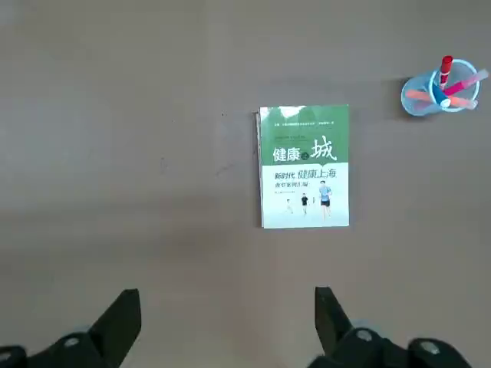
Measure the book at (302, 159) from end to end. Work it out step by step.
Actual size ≈ 24.0 cm
Endpoints: (302, 105), (304, 227)
Size in the image = √((304 − 302)² + (227 − 105)²) = 122 px
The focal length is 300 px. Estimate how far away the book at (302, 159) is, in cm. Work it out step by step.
Depth = focal length × actual size ÷ size in the image = 300 × 24.0 ÷ 122 = 59.0 cm
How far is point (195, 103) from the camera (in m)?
0.61
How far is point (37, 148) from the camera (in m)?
0.62
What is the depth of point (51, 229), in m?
0.64
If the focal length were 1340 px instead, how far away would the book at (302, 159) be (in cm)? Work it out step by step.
Depth = focal length × actual size ÷ size in the image = 1340 × 24.0 ÷ 122 = 263.6 cm
